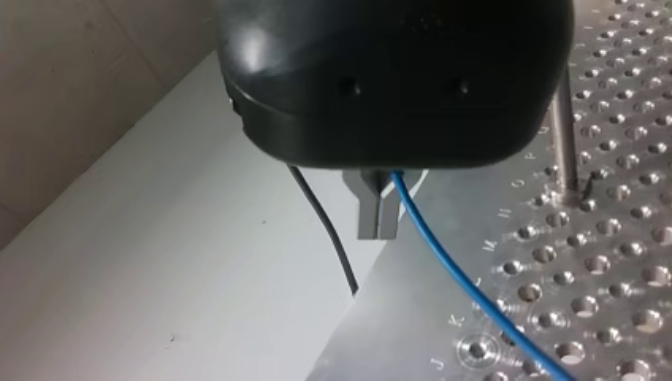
### Give me the depth of the post @ column 561, row 130. A rough figure will do.
20 centimeters.

### How far does the surface at column 289, row 250 lie from the point of view of this shot? A rough figure will do.
128 centimeters.

### Compare the surface at column 138, row 51 with the surface at column 224, row 173: which one is closer to the camera?
The surface at column 224, row 173.

### Please report the distance between the lens and the surface at column 48, row 342. A rough figure will do.
142 centimeters.

### Find the depth of the surface at column 184, row 188. A rough figure will do.
172 centimeters.

